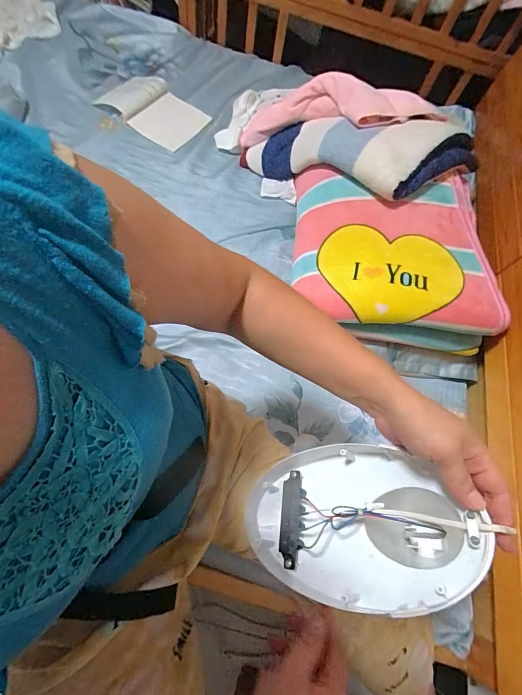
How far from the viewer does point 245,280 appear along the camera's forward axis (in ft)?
1.101

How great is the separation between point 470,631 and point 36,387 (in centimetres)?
73.2

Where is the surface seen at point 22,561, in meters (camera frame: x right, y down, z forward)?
(-0.159, 0.142, 0.219)

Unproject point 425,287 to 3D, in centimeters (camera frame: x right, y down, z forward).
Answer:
(31.1, -11.4, 62.2)

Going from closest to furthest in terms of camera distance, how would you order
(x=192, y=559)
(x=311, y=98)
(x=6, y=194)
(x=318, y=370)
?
1. (x=6, y=194)
2. (x=318, y=370)
3. (x=192, y=559)
4. (x=311, y=98)

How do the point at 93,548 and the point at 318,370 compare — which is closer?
the point at 93,548

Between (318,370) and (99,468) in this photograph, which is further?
(318,370)

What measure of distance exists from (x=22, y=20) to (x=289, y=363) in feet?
4.810

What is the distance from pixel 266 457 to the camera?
18.00 inches

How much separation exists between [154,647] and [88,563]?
10.12 inches

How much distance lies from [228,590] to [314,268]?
0.600 meters

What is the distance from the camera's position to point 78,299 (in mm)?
189

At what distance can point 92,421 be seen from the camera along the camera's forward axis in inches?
9.13

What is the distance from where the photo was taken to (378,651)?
0.426m

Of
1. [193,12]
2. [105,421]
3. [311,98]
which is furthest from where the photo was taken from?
[193,12]

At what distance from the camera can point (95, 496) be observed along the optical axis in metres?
0.246

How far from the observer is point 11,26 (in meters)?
1.009

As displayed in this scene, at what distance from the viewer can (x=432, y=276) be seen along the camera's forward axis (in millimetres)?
629

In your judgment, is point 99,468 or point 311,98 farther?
point 311,98

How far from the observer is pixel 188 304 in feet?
0.916

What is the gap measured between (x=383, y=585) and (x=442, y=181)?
0.809m

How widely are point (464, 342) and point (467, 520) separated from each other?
475 millimetres

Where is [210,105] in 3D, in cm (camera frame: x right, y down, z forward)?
(-15.7, -74.5, 101.4)
